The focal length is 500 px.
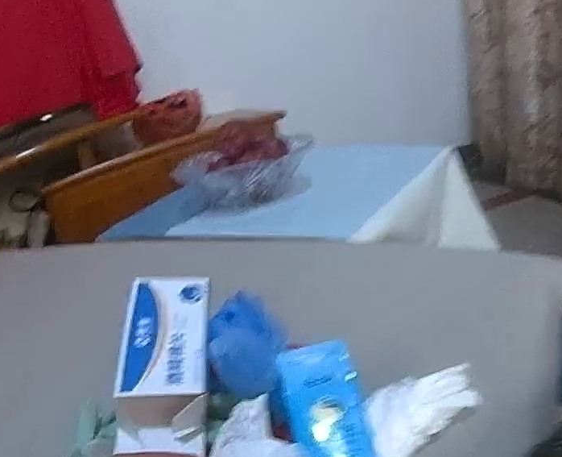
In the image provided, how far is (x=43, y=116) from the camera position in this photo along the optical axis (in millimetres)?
1491

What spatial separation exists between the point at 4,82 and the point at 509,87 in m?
2.155

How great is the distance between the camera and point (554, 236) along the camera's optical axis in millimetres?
1733

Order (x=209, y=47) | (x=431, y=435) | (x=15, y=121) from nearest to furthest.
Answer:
(x=431, y=435), (x=15, y=121), (x=209, y=47)

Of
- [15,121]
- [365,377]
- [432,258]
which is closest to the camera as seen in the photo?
[365,377]

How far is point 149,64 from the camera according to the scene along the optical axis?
1836 mm

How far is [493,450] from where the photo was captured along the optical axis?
0.881 feet

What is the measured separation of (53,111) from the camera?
1.442 metres

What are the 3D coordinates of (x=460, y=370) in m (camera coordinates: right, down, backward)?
(0.118, 0.093, -0.303)

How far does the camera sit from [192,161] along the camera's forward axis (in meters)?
0.950

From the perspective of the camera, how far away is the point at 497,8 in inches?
85.38

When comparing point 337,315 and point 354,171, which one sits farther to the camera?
point 354,171

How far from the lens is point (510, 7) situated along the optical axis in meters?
2.037

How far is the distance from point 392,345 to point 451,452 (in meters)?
0.136

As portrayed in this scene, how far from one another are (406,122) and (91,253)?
6.377 feet

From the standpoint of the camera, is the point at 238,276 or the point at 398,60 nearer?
the point at 238,276

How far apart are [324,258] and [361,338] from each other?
0.189m

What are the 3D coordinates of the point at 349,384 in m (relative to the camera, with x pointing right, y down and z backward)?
(0.041, 0.095, -0.290)

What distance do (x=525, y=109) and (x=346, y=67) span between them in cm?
87.3

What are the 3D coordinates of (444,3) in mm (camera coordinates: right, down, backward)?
(787, -1248, -2374)

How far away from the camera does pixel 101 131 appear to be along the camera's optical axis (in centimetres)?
160.0

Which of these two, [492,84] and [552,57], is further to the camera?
[492,84]

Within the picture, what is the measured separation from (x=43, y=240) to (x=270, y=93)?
3.553ft
